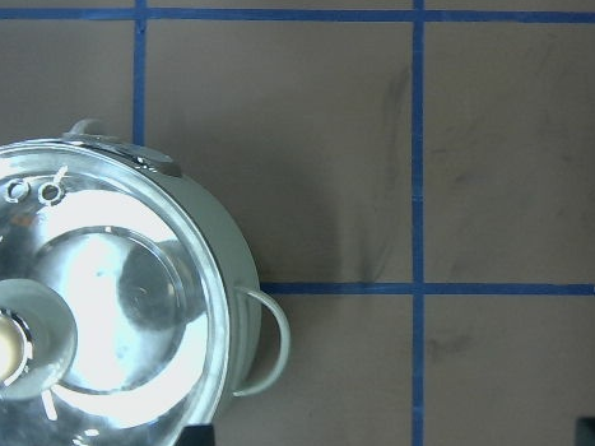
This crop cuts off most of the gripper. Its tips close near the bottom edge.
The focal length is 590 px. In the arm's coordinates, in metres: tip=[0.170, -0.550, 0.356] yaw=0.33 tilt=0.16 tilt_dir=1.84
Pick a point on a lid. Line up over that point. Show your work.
Lid: pixel (61, 345)
Going straight down, the gripper lands at: (359, 307)
Offset right in the picture ≈ -0.179 m
Offset up in the picture ≈ -0.004 m
Picture right, in the arm's axes = (cos(yaw), sin(yaw)) = (cos(0.33), sin(0.33)) = (0.946, 0.324)
Picture up, in the arm's axes = (-sin(yaw), cos(yaw)) = (-0.324, 0.946)
Move = offset right * picture right + offset up * picture up = -0.179 * (0.946, 0.324) + (-0.004) * (-0.324, 0.946) = (-0.168, -0.062) m
Goal = tip + move = (0.170, -0.550) + (-0.168, -0.062) = (0.002, -0.612) m
Distance to move = sqrt((-0.168)^2 + (-0.062)^2) = 0.179 m
Lined up to begin with (within 0.02 m)? 0.179 >= 0.02, so no
